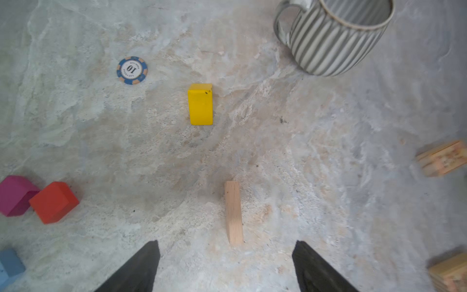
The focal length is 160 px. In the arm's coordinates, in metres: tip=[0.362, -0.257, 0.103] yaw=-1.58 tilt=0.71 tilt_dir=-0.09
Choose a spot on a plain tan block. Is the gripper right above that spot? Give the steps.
Plain tan block: at (232, 187)
Going straight down, the gripper lands at: (217, 223)
Error right in the image ≈ 0.014 m
Error up in the image ≈ 0.037 m
Image right, in the arm's axes = (cos(yaw), sin(yaw)) = (cos(-1.58), sin(-1.58)) = (-0.009, -1.000)
Image up, in the arm's axes = (-sin(yaw), cos(yaw)) = (1.000, -0.009)
Move = error right · image right + error up · image up = 0.014 · (-0.009, -1.000) + 0.037 · (1.000, -0.009) = (0.037, -0.014) m
Goal = tip + move = (0.362, -0.257) + (0.037, -0.014) = (0.399, -0.271) m
Distance to move = √(0.037² + (-0.014)²) = 0.040 m
Lined up (within 0.02 m)? 0.040 ≥ 0.02, so no
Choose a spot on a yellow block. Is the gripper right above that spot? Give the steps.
Yellow block: at (200, 91)
Going straight down, the gripper lands at: (217, 223)
Error right in the image ≈ -0.023 m
Error up in the image ≈ 0.144 m
Image right, in the arm's axes = (cos(yaw), sin(yaw)) = (cos(-1.58), sin(-1.58)) = (-0.009, -1.000)
Image up, in the arm's axes = (-sin(yaw), cos(yaw)) = (1.000, -0.009)
Move = error right · image right + error up · image up = -0.023 · (-0.009, -1.000) + 0.144 · (1.000, -0.009) = (0.144, 0.022) m
Goal = tip + move = (0.362, -0.257) + (0.144, 0.022) = (0.506, -0.235) m
Distance to move = √(0.144² + 0.022²) = 0.146 m
Lined up (within 0.02 m)? 0.146 ≥ 0.02, so no
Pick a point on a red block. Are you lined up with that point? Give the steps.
Red block: at (54, 202)
Going straight down, the gripper lands at: (217, 223)
Error right in the image ≈ -0.177 m
Error up in the image ≈ 0.025 m
Image right, in the arm's axes = (cos(yaw), sin(yaw)) = (cos(-1.58), sin(-1.58)) = (-0.009, -1.000)
Image up, in the arm's axes = (-sin(yaw), cos(yaw)) = (1.000, -0.009)
Move = error right · image right + error up · image up = -0.177 · (-0.009, -1.000) + 0.025 · (1.000, -0.009) = (0.027, 0.177) m
Goal = tip + move = (0.362, -0.257) + (0.027, 0.177) = (0.389, -0.080) m
Distance to move = √(0.027² + 0.177²) = 0.179 m
Lined up (within 0.02 m)? 0.179 ≥ 0.02, so no
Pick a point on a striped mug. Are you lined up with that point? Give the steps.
Striped mug: at (338, 28)
Going straight down, the gripper lands at: (217, 223)
Error right in the image ≈ 0.124 m
Error up in the image ≈ 0.189 m
Image right, in the arm's axes = (cos(yaw), sin(yaw)) = (cos(-1.58), sin(-1.58)) = (-0.009, -1.000)
Image up, in the arm's axes = (-sin(yaw), cos(yaw)) = (1.000, -0.009)
Move = error right · image right + error up · image up = 0.124 · (-0.009, -1.000) + 0.189 · (1.000, -0.009) = (0.188, -0.126) m
Goal = tip + move = (0.362, -0.257) + (0.188, -0.126) = (0.550, -0.383) m
Distance to move = √(0.188² + (-0.126)²) = 0.226 m
Lined up (within 0.02 m)? 0.226 ≥ 0.02, so no
